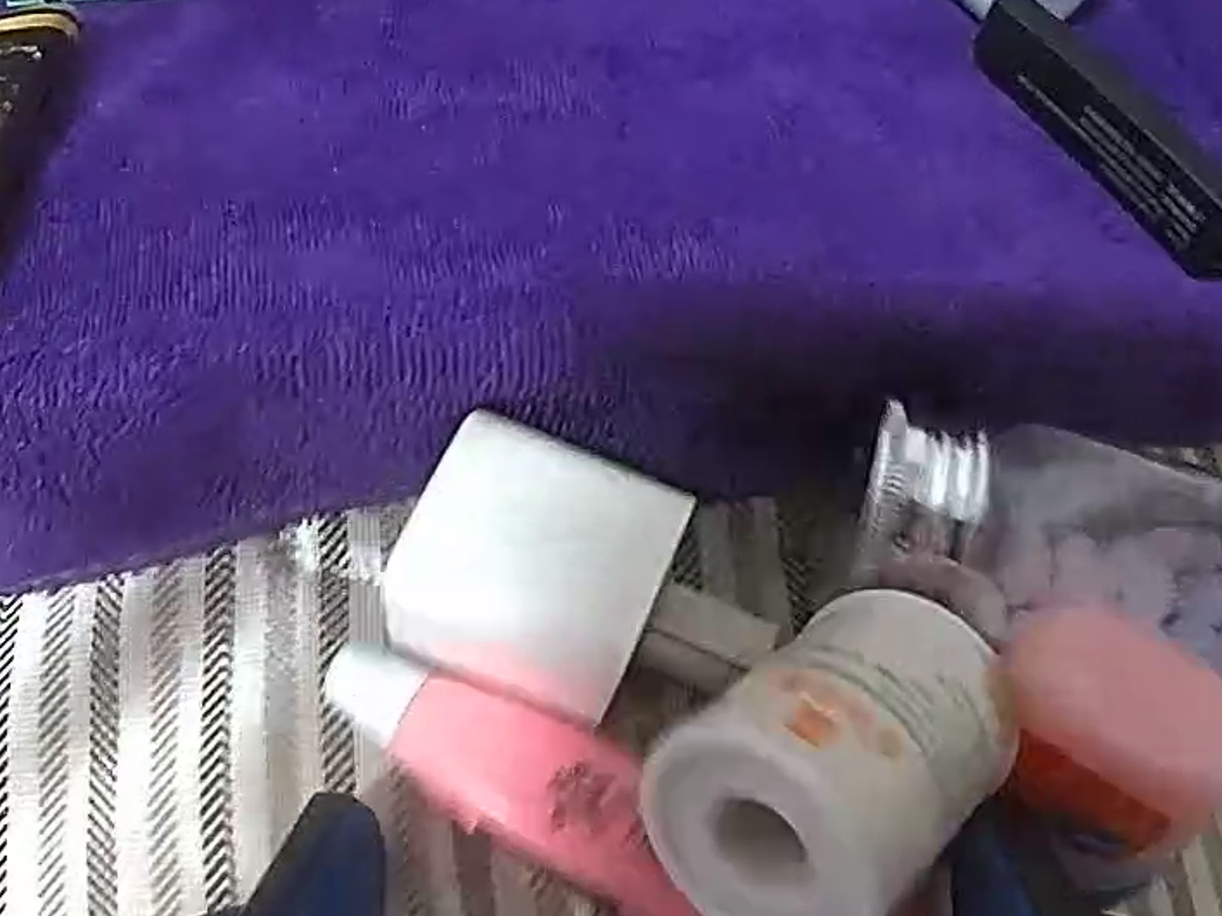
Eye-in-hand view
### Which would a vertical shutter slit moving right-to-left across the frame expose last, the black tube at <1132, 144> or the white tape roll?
The white tape roll.

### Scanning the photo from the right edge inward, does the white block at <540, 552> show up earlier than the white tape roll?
No.

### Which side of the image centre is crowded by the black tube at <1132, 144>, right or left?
Right.

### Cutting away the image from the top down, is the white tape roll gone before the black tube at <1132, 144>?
No.

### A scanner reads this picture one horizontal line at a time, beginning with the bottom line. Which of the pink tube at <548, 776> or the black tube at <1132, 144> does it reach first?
The pink tube.

